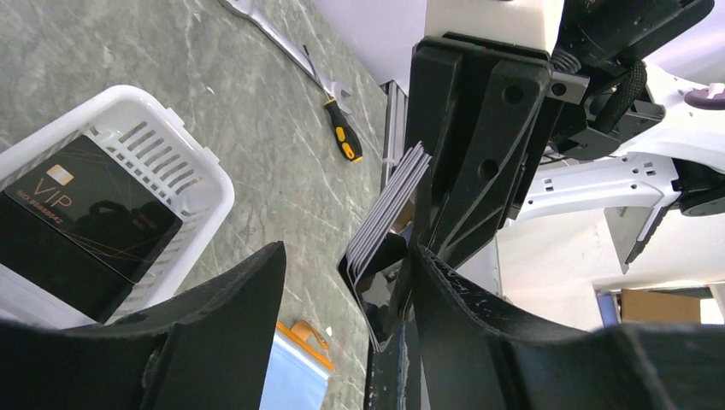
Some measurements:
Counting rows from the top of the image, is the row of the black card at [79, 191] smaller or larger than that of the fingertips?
smaller
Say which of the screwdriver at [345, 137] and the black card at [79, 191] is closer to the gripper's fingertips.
the black card
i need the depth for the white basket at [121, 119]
~24.5cm
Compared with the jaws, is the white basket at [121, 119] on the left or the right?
left
